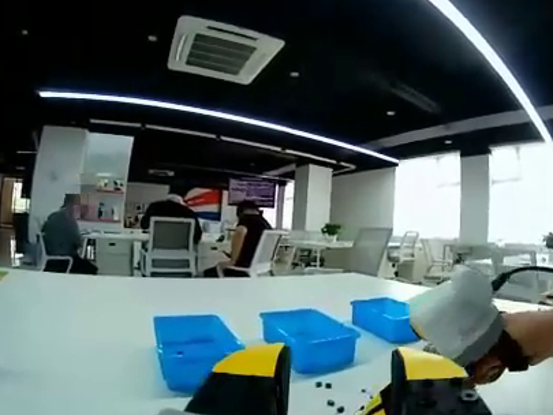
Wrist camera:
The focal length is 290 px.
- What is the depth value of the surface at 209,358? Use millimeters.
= 337
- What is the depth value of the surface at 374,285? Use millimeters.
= 1106
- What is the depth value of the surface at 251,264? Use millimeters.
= 2431
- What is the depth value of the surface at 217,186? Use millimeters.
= 5553
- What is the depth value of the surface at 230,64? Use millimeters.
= 2559
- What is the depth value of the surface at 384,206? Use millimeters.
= 4862
